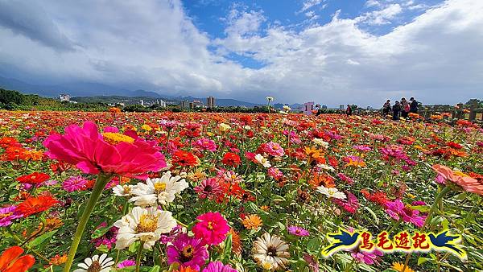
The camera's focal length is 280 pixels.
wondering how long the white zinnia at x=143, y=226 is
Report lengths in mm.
69mm
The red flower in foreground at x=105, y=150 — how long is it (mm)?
112mm
